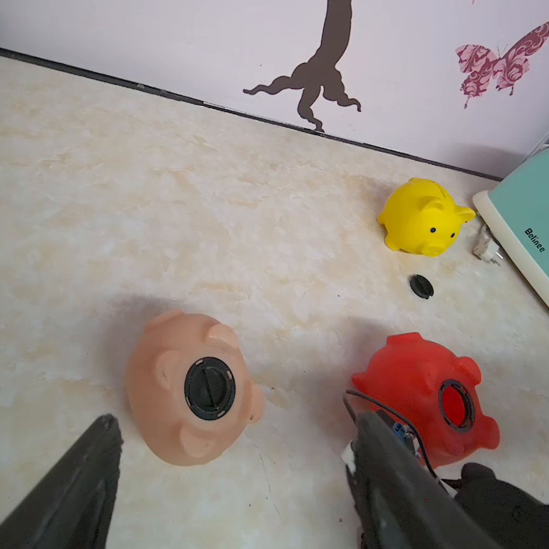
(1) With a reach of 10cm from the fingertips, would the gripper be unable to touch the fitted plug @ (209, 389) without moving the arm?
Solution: Yes.
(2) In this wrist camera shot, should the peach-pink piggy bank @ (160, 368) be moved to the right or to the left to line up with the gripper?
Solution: right
